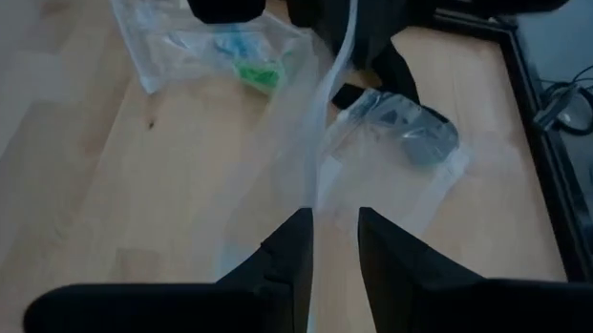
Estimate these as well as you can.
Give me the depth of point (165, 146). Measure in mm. 330
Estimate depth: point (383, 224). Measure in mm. 88
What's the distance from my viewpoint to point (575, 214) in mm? 354
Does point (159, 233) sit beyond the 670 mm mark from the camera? no
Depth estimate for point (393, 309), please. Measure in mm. 70
